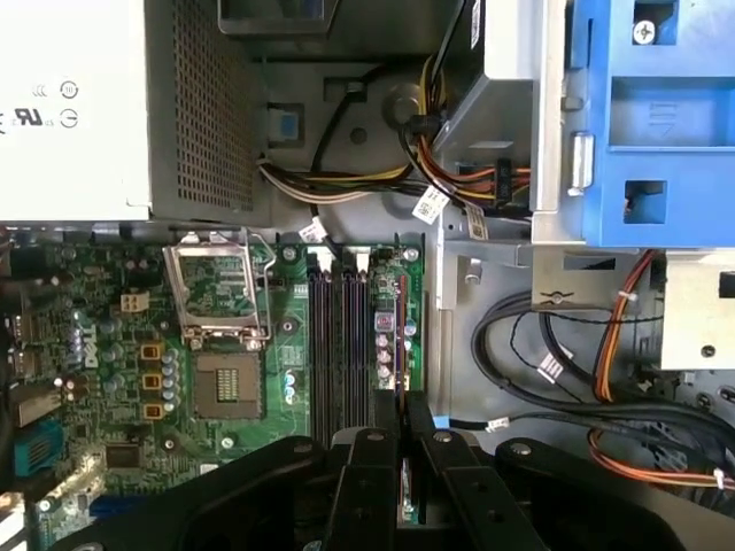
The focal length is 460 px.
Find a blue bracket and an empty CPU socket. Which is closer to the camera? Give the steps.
Blue bracket: at (648, 114), depth ≈ 11.6 cm
Empty CPU socket: at (229, 386), depth ≈ 27.5 cm
Comparison: 11.6 < 27.5
Answer: blue bracket
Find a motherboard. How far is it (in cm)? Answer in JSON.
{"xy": [103, 367], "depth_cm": 27.5}
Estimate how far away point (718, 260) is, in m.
0.124
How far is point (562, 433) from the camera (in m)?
0.284
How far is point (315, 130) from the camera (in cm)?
27.1
